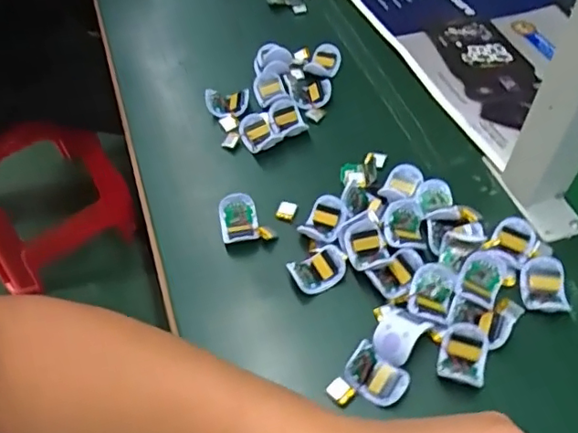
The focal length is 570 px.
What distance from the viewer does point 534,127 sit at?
0.438 meters

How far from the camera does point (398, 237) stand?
0.459 metres

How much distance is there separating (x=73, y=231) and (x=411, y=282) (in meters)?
1.001

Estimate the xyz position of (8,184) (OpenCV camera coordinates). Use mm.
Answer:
(-775, -87, 1559)

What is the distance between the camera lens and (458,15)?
2.162ft

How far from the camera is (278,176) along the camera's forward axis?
552 millimetres

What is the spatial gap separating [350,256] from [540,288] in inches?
5.56

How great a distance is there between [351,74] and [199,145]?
0.573ft

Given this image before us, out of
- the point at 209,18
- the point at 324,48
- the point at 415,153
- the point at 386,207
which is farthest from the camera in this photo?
the point at 209,18

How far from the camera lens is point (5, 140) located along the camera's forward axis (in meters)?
1.064

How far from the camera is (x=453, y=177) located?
51.1 cm

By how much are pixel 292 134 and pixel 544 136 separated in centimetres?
21.6

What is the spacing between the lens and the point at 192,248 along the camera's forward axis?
0.648 metres

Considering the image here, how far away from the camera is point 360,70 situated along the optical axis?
602 millimetres

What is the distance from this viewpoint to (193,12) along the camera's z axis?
27.26 inches

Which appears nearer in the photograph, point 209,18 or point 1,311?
point 1,311

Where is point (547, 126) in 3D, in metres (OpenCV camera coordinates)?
(0.189, -0.066, 0.428)

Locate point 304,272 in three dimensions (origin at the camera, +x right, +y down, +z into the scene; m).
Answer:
(0.012, 0.044, 0.450)

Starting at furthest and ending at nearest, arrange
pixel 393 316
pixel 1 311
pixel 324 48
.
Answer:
pixel 324 48, pixel 393 316, pixel 1 311

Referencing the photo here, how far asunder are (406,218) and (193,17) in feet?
1.254

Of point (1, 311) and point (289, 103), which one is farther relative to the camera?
point (289, 103)

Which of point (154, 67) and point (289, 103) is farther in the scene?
point (154, 67)

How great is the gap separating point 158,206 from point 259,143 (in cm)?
15.6
